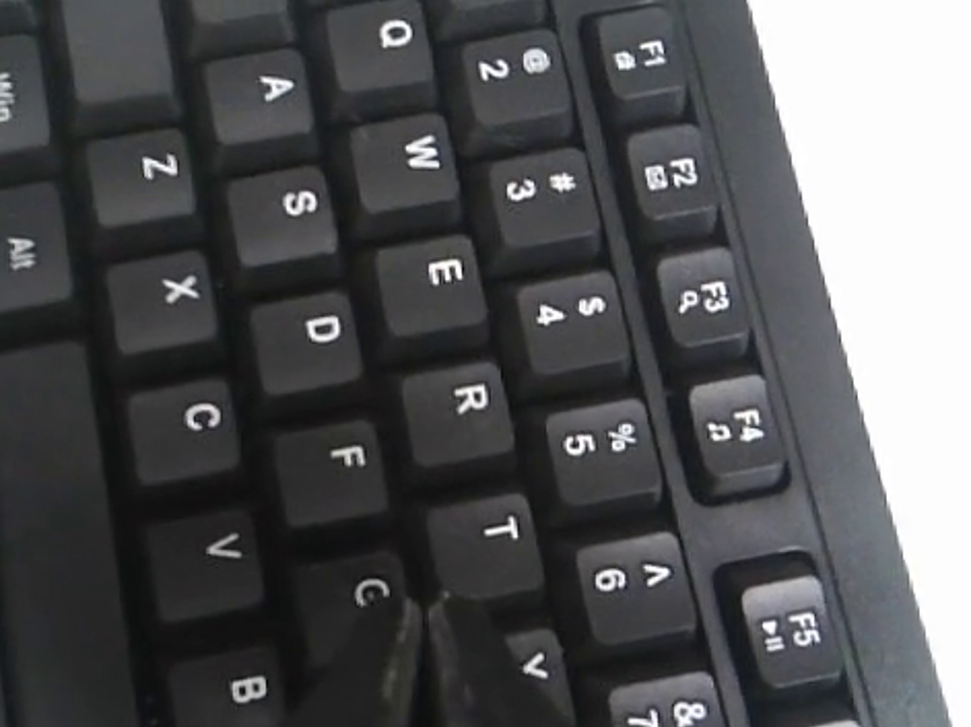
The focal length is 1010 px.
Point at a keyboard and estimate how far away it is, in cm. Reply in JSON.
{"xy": [277, 312], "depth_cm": 14.5}
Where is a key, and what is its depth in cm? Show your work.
Location: (11, 246)
Endpoints: (1, 191), (24, 338)
Apparent size = √((24 - 1)² + (338 - 191)²) = 149 px
Real size ≈ 2.2 cm
Distance from the camera = focal length × real size / apparent size = 1010 × 2.2 / 149 = 14.9 cm
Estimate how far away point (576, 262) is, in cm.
14.9
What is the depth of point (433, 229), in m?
0.149
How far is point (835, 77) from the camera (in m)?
0.174
